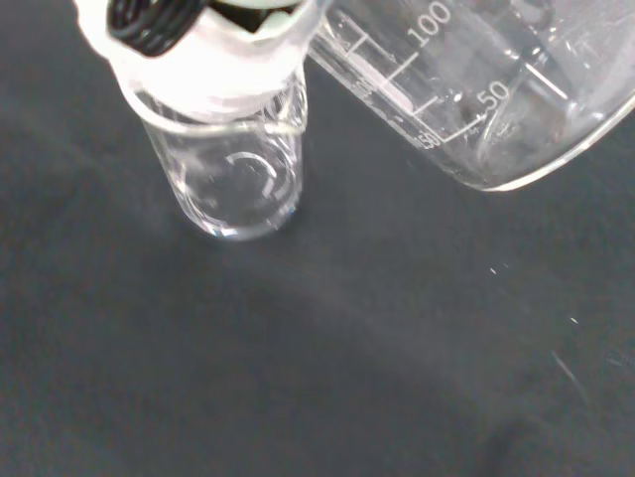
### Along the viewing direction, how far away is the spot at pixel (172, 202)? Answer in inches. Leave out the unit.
12.2

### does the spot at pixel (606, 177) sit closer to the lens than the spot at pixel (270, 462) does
no

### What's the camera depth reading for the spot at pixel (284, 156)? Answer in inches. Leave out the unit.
11.9

